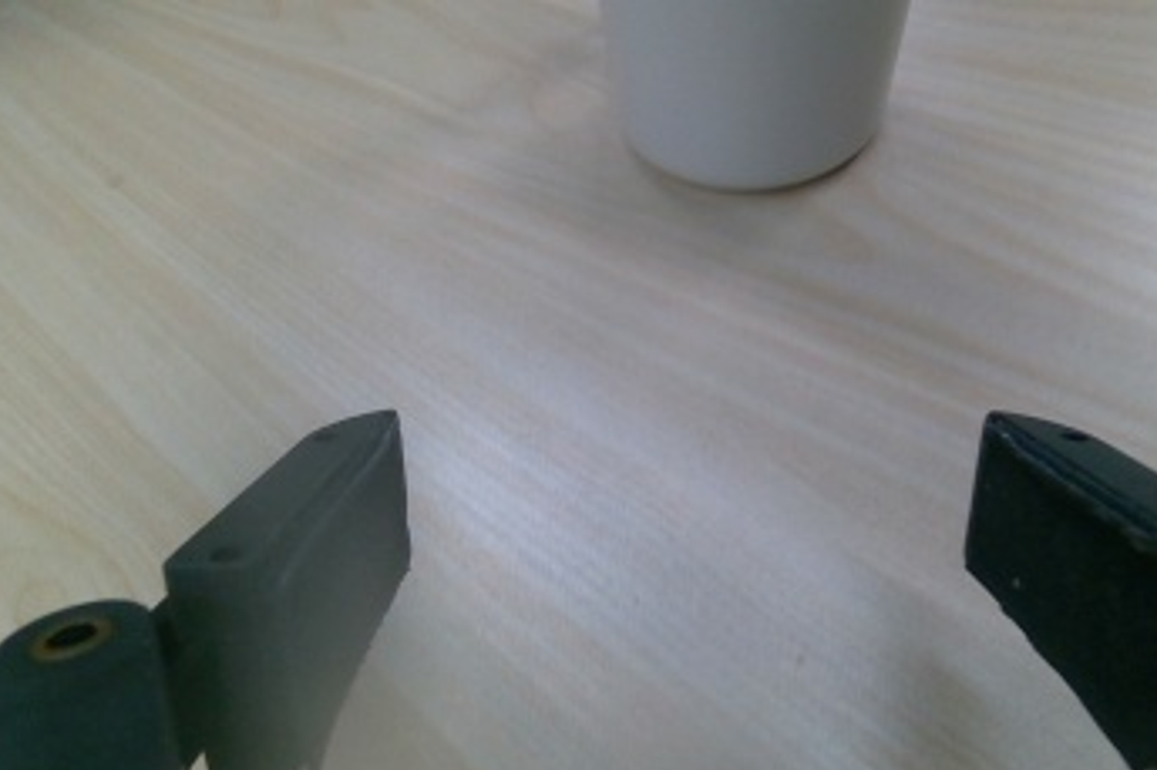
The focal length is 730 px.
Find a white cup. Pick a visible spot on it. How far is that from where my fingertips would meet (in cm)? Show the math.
Where the fingertips would meet: at (678, 445), depth ≈ 11.2 cm
White cup: at (748, 75), depth ≈ 15.3 cm
Ahead = object depth − fingertip depth = 15.3 − 11.2 = 4.1 cm
Right of the fingertips ≈ 1.8 cm
Down from the fingertips ≈ -7.5 cm
Total distance = √(ahead² + right² + down²) = √(4.1² + 1.8² + (-7.5)²) = 8.7 cm
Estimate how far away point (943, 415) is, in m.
0.143
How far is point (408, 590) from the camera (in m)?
0.138
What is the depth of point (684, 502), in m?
0.140
